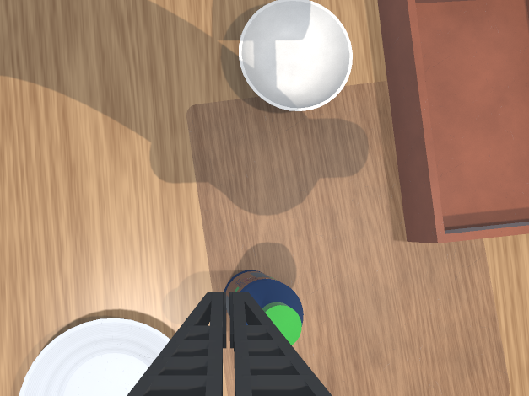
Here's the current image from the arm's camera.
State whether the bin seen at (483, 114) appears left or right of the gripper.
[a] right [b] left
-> a
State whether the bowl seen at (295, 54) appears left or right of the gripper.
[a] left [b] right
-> b
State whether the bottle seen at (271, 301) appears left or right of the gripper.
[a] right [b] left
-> a
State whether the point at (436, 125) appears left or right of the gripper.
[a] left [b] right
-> b
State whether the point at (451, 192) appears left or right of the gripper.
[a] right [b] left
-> a
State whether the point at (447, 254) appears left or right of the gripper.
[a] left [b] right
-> b
